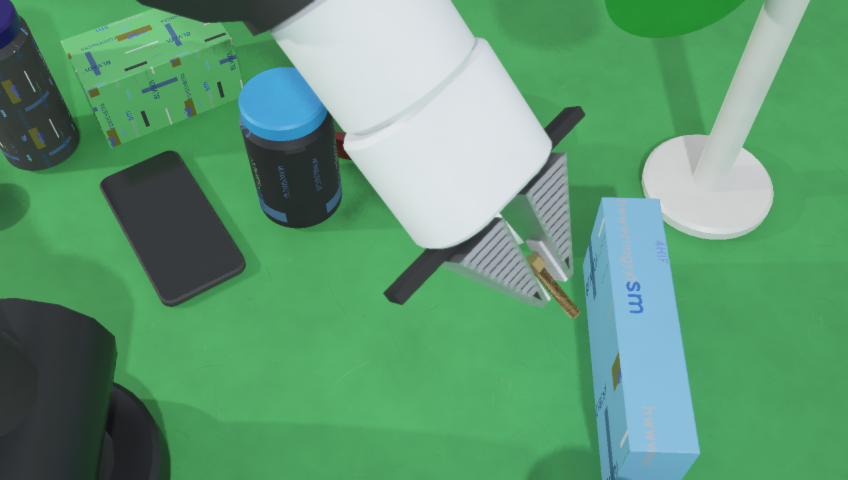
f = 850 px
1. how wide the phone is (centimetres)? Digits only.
6.9
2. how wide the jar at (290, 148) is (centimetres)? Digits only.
6.7
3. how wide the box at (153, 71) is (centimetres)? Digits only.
12.7
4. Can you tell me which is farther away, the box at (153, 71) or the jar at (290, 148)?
box
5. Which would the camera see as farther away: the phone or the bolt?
phone
